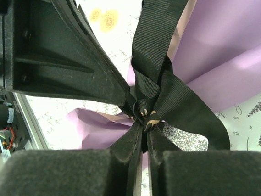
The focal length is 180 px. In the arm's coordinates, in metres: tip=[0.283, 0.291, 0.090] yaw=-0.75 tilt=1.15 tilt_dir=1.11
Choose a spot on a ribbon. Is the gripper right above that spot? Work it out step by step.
Ribbon: at (160, 40)
Spot straight below the gripper: (180, 126)
Error right in the picture ≈ 0.033 m, ignoring height (the point only appears left of the landing spot because of the viewpoint)
Error up in the picture ≈ 0.048 m
Picture right, in the arm's axes = (cos(yaw), sin(yaw)) = (cos(-0.75), sin(-0.75)) = (0.732, -0.682)
Picture up, in the arm's axes = (-sin(yaw), cos(yaw)) = (0.682, 0.732)
Move = error right × picture right + error up × picture up = 0.033 × (0.732, -0.682) + 0.048 × (0.682, 0.732) = (0.057, 0.013) m
Goal = tip + move = (0.283, 0.291) + (0.057, 0.013) = (0.340, 0.304) m
Length of the move = √(0.057² + 0.013²) = 0.058 m
Lined up (within 0.02 m)? 0.058 ≥ 0.02, so no
